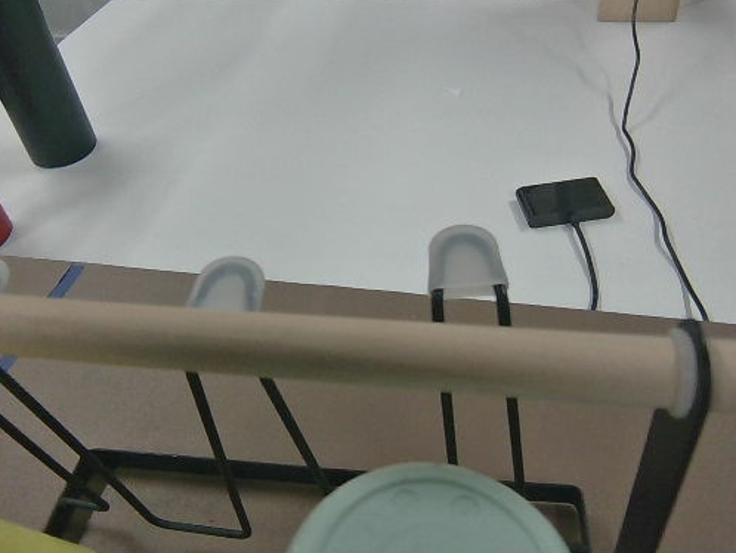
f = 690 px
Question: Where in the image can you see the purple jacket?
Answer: No purple jacket in view, so I can't say.

Question: i need the depth for the wooden dowel at (300, 345)
Answer: Roughly 14.4 cm from the viewpoint.

Question: Give the pixel coordinates of the black bottle.
Answer: (19, 58)

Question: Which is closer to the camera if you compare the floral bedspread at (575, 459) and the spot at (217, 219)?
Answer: I can't answer that: there isn't a floral bedspread in the photo.

